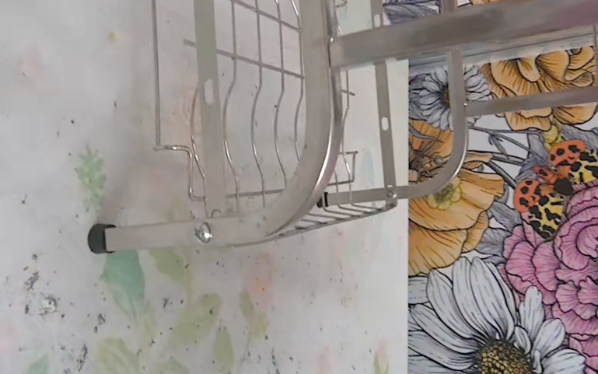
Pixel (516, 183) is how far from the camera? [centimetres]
~90.1 cm

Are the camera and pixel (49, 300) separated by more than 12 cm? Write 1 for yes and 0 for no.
1

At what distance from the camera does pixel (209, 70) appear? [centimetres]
~25.9 cm

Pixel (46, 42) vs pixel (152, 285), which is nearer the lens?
Pixel (46, 42)

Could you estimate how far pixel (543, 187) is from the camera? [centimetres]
~88.1 cm

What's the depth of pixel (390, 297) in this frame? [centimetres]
~76.4 cm

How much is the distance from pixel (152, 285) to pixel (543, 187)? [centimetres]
~73.4 cm

